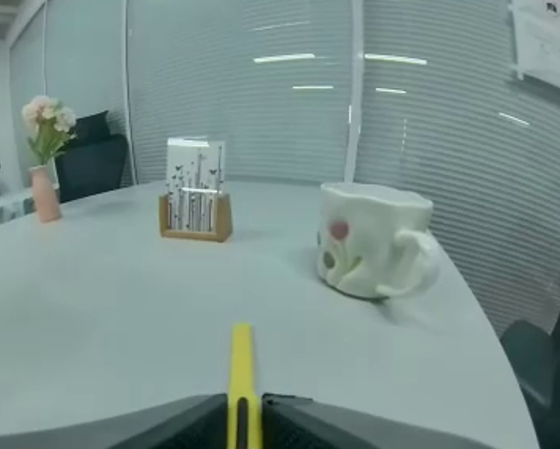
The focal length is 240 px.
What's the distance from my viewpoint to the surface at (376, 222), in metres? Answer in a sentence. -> The camera is separated from the surface at (376, 222) by 0.177 metres.
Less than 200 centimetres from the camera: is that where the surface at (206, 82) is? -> Yes
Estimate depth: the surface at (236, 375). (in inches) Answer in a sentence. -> The distance from the camera to the surface at (236, 375) is 4.2 inches.
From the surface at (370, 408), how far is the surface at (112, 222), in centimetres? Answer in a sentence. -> Measured point to point, the surface at (370, 408) and the surface at (112, 222) are 48.9 centimetres apart.
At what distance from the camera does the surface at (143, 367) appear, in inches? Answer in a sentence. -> The surface at (143, 367) has a depth from the camera of 4.3 inches.
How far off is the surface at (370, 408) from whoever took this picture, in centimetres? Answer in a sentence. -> The range from the camera to the surface at (370, 408) is 10.0 centimetres.
